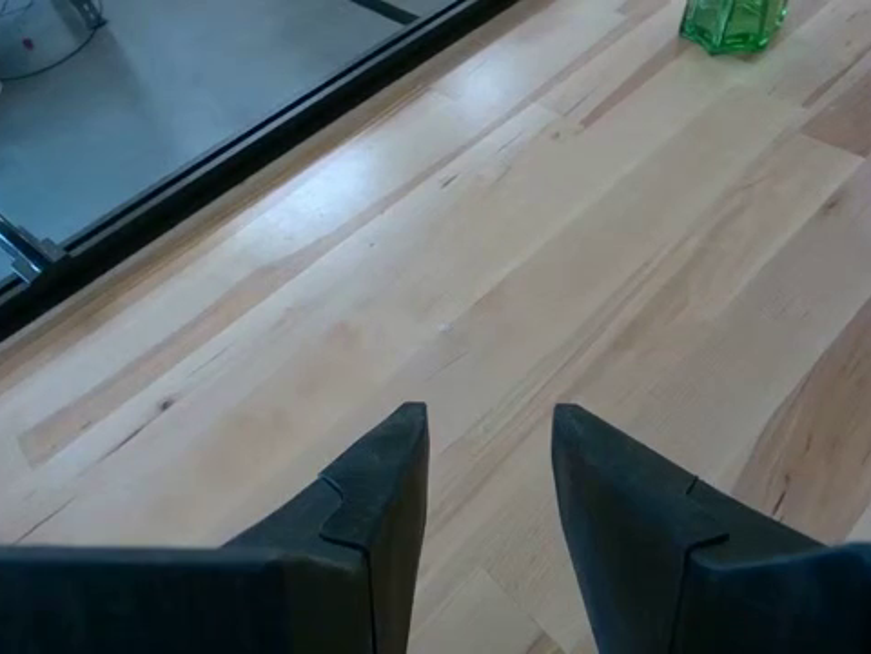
Prompt: For the fingers to point straight at the green vase, how much horizontal and vertical travel is needed in cm?
Response: In the wrist camera view, aligning the jaws with the green vase takes a move of 17.8 cm right and 11.4 cm up.

Prompt: How far ahead of the fingertips is the green vase, measured along the gripper's pointing direction in cm?
Response: In the gripper's forward direction, the gap from the tips to the green vase measures 33.1 cm.

